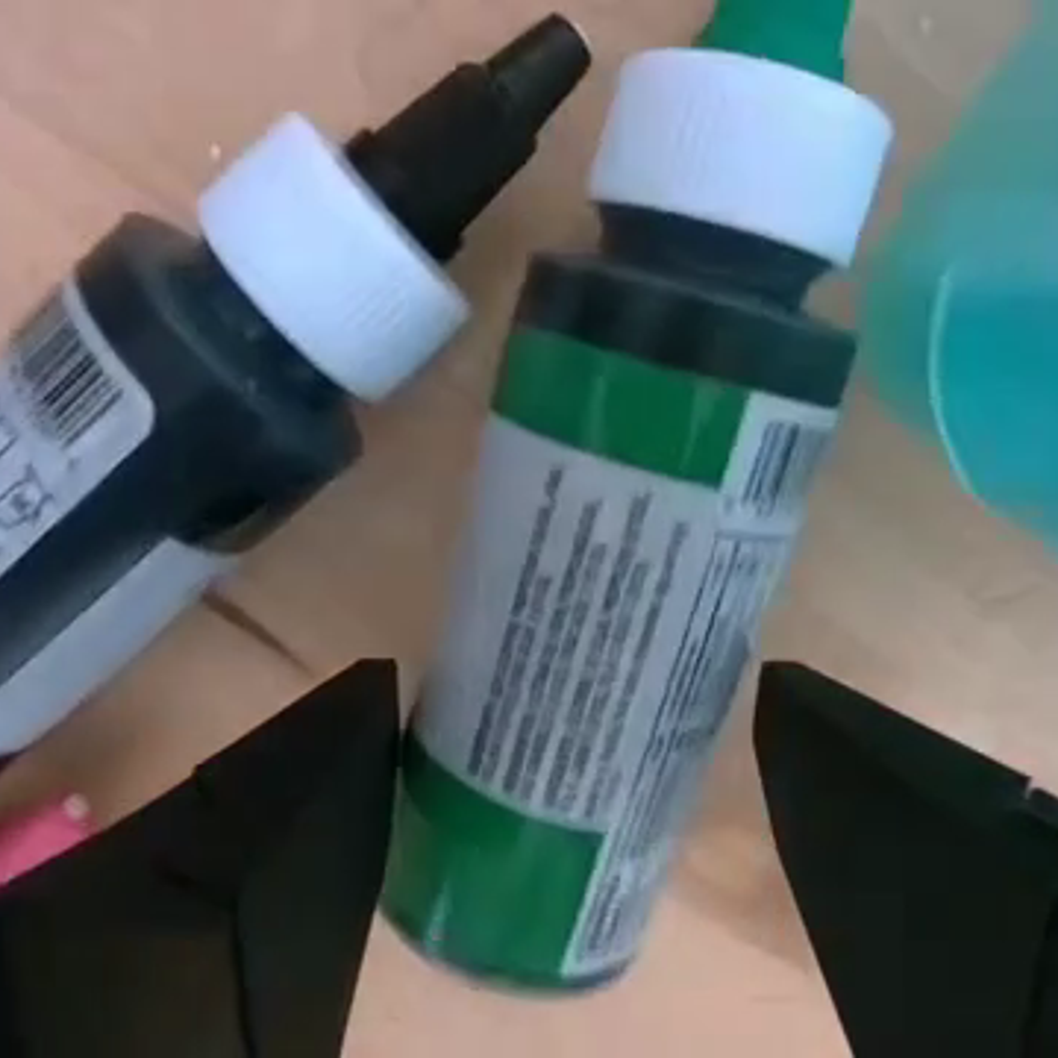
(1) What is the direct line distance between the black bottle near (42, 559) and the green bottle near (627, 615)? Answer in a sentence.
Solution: The direct distance between the black bottle near (42, 559) and the green bottle near (627, 615) works out to 0.058 m.
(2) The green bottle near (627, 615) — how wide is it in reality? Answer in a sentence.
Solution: The estimated width of the green bottle near (627, 615) is 0.031 m.
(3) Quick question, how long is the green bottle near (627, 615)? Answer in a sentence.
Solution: Taking its longest dimension, the green bottle near (627, 615) measures about 0.087 m.
